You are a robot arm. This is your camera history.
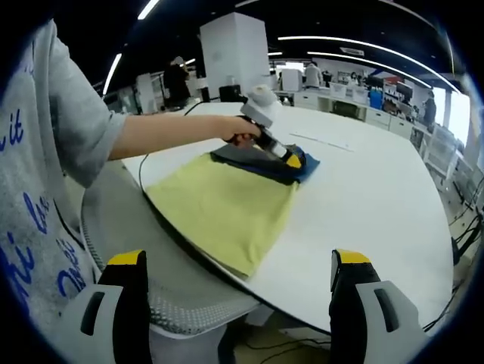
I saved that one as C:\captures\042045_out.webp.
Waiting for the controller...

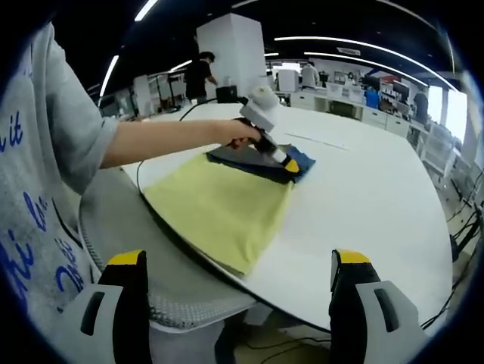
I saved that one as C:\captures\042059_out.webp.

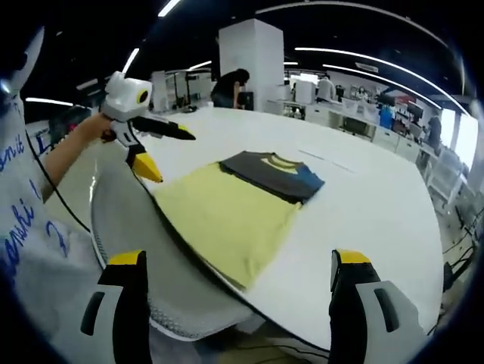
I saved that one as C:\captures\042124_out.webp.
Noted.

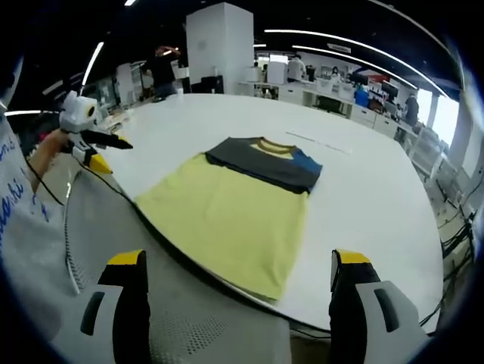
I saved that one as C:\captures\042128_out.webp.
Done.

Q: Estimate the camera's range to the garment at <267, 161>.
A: Approximately 44.2 centimetres.
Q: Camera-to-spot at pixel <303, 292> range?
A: Approximately 18.8 centimetres.
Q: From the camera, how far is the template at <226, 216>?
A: Approximately 30.8 centimetres.
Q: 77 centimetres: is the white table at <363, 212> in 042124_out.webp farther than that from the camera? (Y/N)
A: N.
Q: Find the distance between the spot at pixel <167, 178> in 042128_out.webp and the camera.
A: Approximately 39.9 centimetres.
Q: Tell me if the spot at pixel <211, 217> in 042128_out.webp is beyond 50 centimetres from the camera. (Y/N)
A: N.
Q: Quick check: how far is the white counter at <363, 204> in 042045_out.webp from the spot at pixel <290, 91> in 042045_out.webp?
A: Approximately 253.3 centimetres.
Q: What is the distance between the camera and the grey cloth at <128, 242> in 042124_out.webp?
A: Approximately 28.9 centimetres.
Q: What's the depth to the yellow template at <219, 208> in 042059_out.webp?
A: Approximately 33.5 centimetres.
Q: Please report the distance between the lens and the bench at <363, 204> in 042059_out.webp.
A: Approximately 28.4 centimetres.
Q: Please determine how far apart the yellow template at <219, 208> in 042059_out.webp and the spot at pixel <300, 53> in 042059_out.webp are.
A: Approximately 736.8 centimetres.
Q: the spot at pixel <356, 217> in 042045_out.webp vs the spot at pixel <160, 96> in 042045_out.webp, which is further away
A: The spot at pixel <160, 96> in 042045_out.webp.
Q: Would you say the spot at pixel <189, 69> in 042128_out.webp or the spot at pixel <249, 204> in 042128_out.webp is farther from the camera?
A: The spot at pixel <189, 69> in 042128_out.webp.
